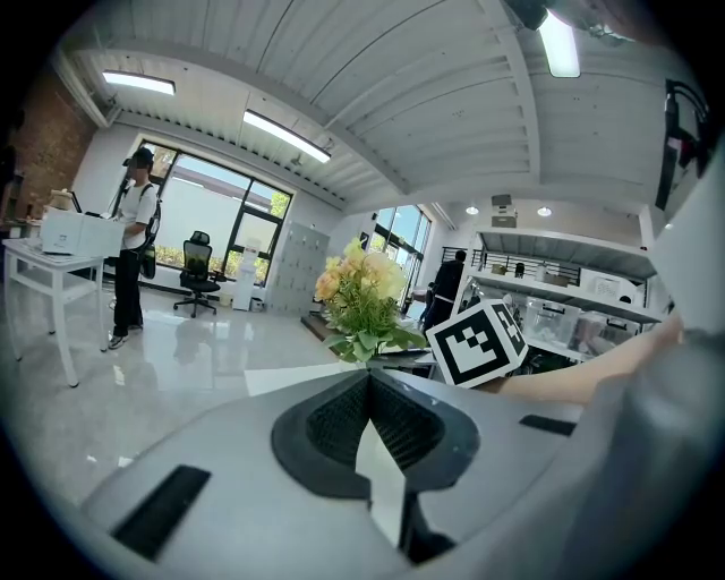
Would the point at (467, 168) be more than 3 m from the camera in this shot? (yes/no) No
Would the point at (310, 289) be more than 8 m from the camera in this shot? (yes/no) No
Would the point at (359, 164) be more than 4.7 m from the camera in this shot? (yes/no) No
Would the point at (414, 189) be more than 4.3 m from the camera in this shot? (yes/no) No
Would the point at (210, 272) be more than 1 m from the camera in this shot? (yes/no) Yes
